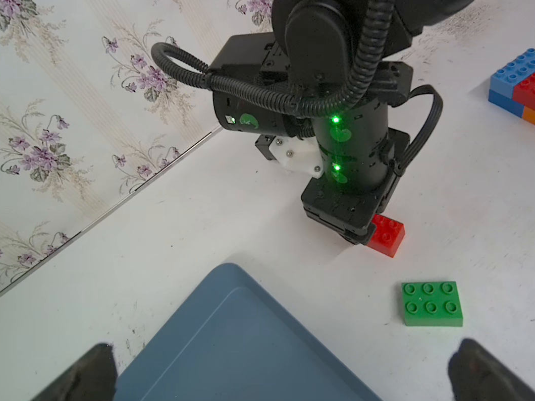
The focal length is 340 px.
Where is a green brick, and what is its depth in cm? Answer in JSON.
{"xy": [433, 304], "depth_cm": 30.6}
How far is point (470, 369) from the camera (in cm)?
8.7
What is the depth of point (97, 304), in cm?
46.8
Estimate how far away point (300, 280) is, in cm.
38.5
